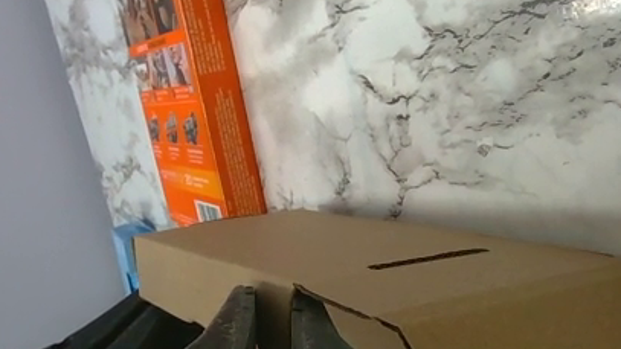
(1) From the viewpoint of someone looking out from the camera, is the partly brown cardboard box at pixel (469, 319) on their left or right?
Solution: Right.
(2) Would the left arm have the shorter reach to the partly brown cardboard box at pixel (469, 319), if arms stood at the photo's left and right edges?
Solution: No.
